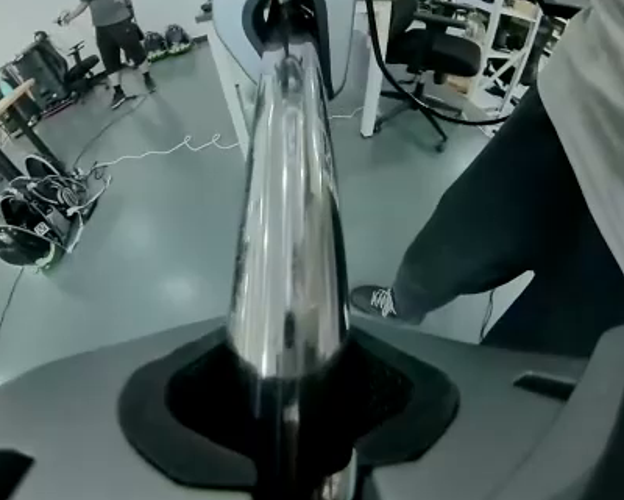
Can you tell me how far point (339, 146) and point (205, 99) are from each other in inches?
49.06

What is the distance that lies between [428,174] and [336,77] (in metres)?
1.196

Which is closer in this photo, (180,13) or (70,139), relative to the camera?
(70,139)

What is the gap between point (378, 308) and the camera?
2.698 ft

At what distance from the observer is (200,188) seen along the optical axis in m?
1.116

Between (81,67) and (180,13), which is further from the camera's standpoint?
(180,13)

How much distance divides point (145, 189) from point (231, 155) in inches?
21.49

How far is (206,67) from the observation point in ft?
6.118

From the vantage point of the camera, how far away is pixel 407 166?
46.04 inches

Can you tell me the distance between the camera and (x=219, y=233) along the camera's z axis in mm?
1002

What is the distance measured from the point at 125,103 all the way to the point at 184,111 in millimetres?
965

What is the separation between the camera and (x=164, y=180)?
1.149 m

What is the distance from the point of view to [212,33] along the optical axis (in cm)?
56.8

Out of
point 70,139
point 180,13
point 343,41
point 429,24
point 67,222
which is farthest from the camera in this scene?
point 180,13

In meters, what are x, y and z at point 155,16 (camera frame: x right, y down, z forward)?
(-2.153, -3.165, 1.817)

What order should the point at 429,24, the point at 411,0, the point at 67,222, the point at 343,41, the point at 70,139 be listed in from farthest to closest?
1. the point at 70,139
2. the point at 67,222
3. the point at 411,0
4. the point at 429,24
5. the point at 343,41

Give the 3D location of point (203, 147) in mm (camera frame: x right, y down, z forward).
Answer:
(-669, -617, 1263)

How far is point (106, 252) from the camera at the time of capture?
949 millimetres

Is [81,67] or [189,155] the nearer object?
[189,155]

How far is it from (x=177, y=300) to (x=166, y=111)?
1.610 metres

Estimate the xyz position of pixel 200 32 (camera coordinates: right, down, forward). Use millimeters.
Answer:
(-1611, -3169, 2301)

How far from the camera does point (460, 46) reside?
930mm

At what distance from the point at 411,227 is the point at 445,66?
2.858 feet
